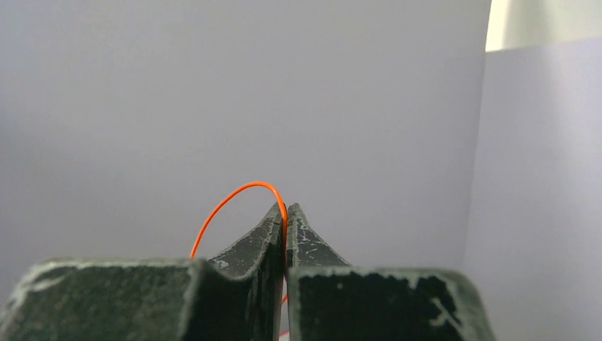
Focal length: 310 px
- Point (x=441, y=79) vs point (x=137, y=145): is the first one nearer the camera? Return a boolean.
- false
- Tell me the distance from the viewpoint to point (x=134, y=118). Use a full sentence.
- The image puts point (x=134, y=118) at a depth of 550 millimetres.
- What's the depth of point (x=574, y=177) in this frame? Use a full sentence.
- Point (x=574, y=177) is at a depth of 682 millimetres.
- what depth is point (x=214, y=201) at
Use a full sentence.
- From the viewpoint of this photo, point (x=214, y=201) is 626 millimetres away.
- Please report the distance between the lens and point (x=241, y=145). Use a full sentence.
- Point (x=241, y=145) lies at roughly 629 millimetres from the camera.
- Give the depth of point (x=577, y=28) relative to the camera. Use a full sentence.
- From the viewpoint of this photo, point (x=577, y=28) is 665 millimetres away.
